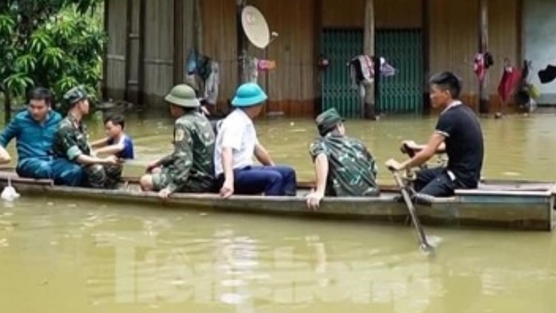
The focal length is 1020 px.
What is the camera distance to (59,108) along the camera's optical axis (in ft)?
49.4

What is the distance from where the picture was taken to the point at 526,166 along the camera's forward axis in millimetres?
12138

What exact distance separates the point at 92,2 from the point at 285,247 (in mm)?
7750

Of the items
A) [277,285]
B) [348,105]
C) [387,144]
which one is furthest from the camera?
[348,105]

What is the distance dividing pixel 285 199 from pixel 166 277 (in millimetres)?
1834

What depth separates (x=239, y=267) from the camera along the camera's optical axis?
706cm

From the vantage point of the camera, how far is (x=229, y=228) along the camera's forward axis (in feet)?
27.3

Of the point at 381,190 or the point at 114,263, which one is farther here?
the point at 381,190

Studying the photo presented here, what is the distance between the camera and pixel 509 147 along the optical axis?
1415cm

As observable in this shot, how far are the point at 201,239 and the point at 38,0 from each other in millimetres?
8144

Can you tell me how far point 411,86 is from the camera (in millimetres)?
20861

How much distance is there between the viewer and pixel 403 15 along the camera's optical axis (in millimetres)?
20795

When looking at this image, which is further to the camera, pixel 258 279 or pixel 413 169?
pixel 413 169

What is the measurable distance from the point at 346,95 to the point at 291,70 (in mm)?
1273

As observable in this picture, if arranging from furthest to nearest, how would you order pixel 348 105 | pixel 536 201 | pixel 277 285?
pixel 348 105
pixel 536 201
pixel 277 285

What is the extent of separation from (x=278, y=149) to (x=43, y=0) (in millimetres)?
4169

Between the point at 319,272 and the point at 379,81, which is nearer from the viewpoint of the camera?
the point at 319,272

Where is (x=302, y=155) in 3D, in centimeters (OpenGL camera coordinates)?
(32, 1, -1347)

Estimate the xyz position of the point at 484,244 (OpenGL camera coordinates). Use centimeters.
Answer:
(154, -65, -765)

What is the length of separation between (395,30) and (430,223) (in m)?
13.0

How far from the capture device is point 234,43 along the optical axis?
19071mm

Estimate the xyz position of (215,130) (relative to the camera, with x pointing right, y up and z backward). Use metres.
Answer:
(-0.60, 0.25, -9.79)

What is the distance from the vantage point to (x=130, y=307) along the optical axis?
19.9 ft
